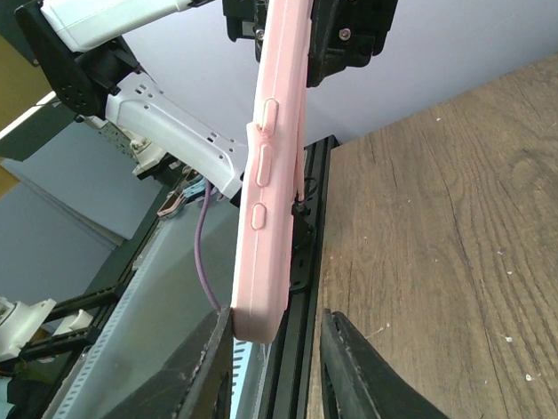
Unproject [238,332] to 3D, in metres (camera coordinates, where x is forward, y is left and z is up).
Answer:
(0.095, 0.011, -0.034)

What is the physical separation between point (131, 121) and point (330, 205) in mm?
326

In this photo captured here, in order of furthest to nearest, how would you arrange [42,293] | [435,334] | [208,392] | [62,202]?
[62,202], [42,293], [435,334], [208,392]

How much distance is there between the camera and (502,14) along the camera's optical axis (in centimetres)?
56.3

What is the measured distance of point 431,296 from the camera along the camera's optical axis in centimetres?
36.5

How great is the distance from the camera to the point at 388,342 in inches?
14.02

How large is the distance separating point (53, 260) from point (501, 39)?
340.8 cm

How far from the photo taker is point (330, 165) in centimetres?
67.1

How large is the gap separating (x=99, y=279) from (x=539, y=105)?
3.386m

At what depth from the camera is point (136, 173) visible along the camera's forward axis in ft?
4.762

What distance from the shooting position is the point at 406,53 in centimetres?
62.6

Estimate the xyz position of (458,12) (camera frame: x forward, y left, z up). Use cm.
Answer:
(57.1, -29.8, 32.8)

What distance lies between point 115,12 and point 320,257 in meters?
0.383

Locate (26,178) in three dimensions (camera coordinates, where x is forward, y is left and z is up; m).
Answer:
(2.954, 2.184, 0.269)

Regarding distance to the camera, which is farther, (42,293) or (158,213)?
(42,293)

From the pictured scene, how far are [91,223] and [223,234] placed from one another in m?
3.083

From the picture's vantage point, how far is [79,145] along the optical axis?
324.4 cm

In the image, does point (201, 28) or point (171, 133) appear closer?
point (171, 133)

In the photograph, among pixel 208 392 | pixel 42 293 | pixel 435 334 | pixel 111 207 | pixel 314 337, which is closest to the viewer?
pixel 208 392

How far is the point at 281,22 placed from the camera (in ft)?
0.338

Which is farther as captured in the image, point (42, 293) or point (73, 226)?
point (73, 226)

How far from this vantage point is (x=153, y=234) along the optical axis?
940 millimetres

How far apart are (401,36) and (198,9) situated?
0.371 metres
